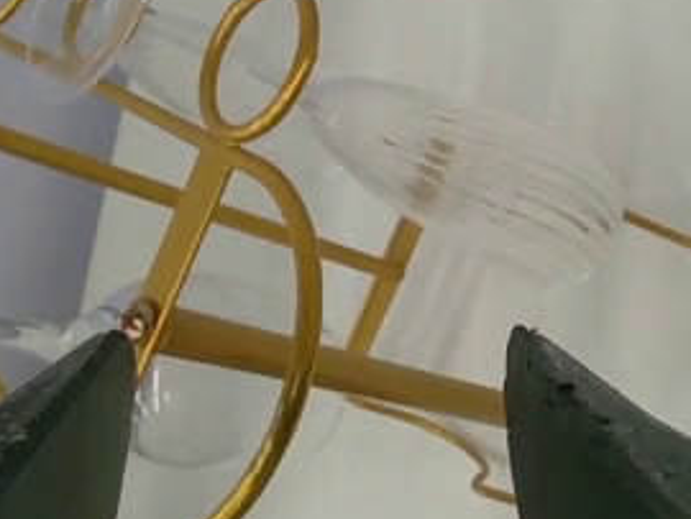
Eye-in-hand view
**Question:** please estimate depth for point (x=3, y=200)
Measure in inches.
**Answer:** 36.1 in.

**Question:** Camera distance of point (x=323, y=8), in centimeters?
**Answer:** 74.3 cm.

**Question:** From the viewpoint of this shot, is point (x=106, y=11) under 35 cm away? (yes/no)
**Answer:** Yes.

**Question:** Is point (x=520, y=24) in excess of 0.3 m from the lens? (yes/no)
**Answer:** Yes.

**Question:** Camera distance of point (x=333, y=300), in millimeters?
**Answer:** 658 mm.

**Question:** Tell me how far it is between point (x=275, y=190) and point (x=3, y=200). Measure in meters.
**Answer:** 0.792 m.

